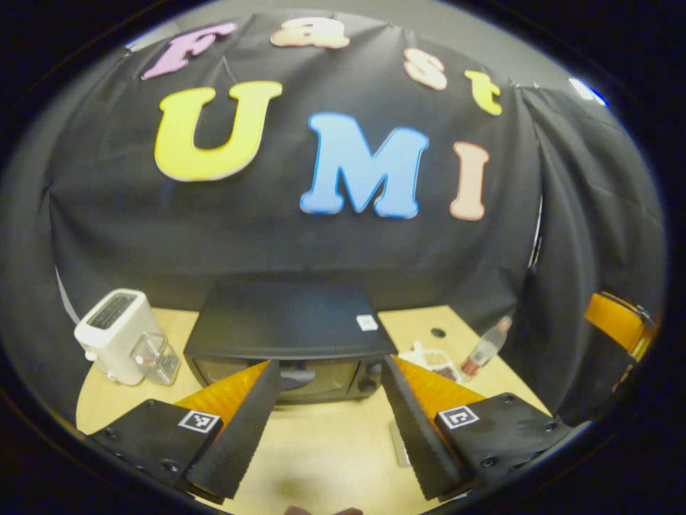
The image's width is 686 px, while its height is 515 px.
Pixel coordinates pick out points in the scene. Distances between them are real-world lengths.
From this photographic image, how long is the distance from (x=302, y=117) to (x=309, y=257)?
0.44 metres

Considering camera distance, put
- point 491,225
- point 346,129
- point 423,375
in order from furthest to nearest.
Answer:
point 491,225 > point 346,129 > point 423,375

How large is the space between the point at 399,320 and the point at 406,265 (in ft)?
0.70

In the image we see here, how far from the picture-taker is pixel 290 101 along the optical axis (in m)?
0.46

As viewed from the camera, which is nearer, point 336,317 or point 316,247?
point 336,317

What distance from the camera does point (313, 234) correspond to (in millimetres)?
610

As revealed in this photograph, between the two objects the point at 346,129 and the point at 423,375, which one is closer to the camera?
the point at 423,375

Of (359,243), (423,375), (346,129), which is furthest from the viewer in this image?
(359,243)

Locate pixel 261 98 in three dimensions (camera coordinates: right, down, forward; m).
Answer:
(-0.202, -0.479, 0.431)

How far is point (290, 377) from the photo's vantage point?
27.3 centimetres

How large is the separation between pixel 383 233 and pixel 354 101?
0.46 meters

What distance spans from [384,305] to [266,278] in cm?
42.6

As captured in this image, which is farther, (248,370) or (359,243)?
(359,243)

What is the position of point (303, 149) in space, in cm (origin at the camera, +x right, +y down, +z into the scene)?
(-9.5, -31.2, 51.6)

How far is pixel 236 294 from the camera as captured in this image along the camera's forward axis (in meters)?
0.41

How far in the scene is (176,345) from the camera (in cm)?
42.0

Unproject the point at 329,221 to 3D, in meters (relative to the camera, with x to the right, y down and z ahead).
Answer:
(-0.035, -0.111, 0.607)

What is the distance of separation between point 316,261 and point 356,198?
22.9cm

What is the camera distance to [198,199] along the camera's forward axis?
481 mm

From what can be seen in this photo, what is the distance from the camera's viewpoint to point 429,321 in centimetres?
66.3

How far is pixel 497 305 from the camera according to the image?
0.75 metres

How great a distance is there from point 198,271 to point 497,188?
114.0 centimetres

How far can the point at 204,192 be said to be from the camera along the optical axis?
0.48 meters
